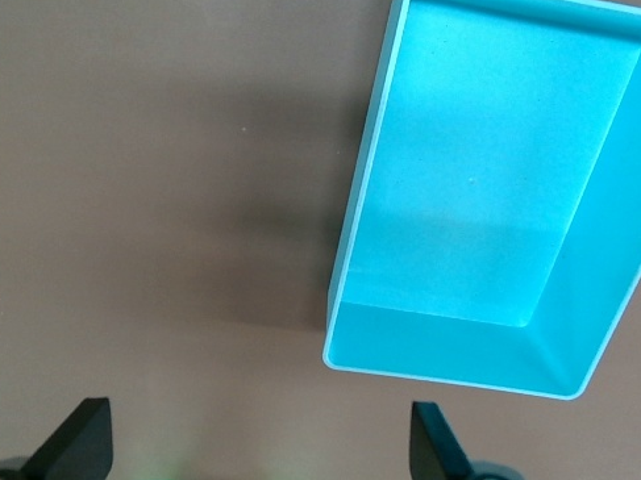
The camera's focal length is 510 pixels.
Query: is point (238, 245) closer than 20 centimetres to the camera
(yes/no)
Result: No.
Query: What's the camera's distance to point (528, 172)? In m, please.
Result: Roughly 0.485 metres.
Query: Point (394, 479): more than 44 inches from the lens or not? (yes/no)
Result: No.
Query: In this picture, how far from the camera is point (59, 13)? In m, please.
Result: Roughly 0.410 metres.
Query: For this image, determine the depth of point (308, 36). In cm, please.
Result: Roughly 42.7 centimetres.
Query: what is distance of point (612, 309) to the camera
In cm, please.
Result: Roughly 44.0 centimetres.
